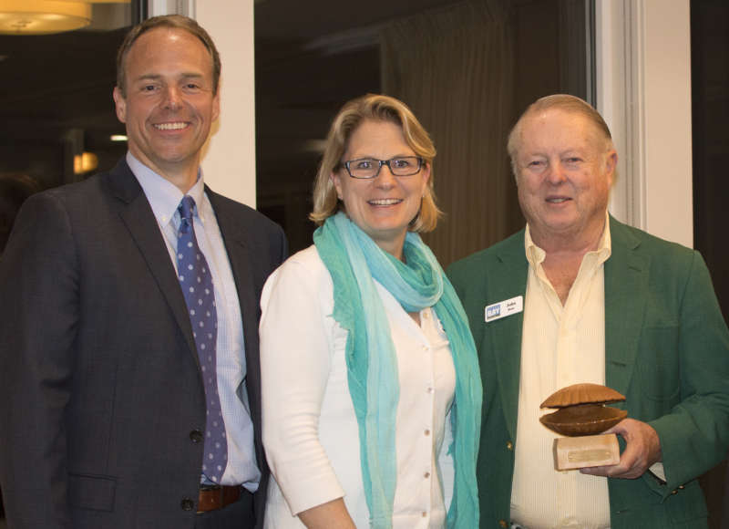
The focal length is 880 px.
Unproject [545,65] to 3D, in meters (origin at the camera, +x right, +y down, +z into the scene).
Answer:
(0.86, -0.95, 4.20)

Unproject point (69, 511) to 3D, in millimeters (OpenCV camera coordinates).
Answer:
(-642, 537, 1918)

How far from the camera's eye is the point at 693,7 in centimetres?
446

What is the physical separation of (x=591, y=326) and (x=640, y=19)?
7.29ft

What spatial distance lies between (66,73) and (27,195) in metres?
0.41

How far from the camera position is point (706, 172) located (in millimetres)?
4484

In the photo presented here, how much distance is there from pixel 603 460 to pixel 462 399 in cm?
38

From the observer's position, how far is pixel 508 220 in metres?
4.09

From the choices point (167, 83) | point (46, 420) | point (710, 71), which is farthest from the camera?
point (710, 71)

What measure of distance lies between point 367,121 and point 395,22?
160 cm

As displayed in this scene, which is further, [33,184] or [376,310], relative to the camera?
[33,184]

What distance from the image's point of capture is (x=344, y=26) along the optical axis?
3.53 m

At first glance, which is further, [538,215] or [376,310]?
[538,215]

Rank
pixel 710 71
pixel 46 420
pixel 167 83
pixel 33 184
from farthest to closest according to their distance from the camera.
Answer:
pixel 710 71 > pixel 33 184 > pixel 167 83 > pixel 46 420

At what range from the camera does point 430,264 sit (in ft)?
7.85

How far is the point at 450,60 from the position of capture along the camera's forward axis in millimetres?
3908

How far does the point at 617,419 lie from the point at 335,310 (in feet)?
2.45

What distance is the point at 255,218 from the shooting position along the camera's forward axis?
252 centimetres

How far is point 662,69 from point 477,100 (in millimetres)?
957

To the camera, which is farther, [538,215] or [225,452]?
[538,215]

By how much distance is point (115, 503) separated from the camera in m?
1.95

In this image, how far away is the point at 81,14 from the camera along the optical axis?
9.17 ft

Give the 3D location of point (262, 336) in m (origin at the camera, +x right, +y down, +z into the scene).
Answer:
(-0.24, 0.17, 2.08)
